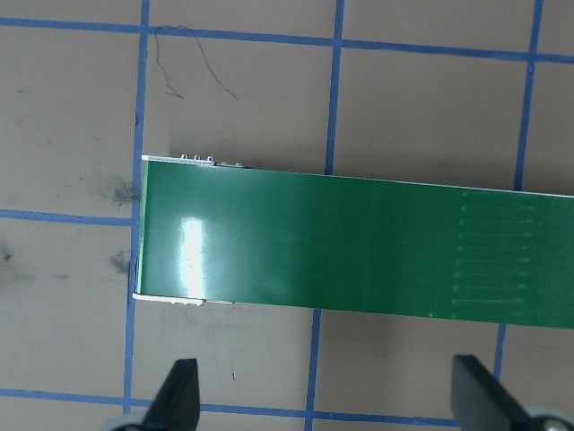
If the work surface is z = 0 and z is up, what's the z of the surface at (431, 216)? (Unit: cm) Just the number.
6.7

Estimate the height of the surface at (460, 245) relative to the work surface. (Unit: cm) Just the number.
6.7

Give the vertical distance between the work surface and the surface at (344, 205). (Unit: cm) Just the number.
6.8

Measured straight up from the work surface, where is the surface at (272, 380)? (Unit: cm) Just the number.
0.0

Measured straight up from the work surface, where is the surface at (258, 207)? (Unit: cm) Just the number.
6.8

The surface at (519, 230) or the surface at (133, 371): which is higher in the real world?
surface at (519, 230)

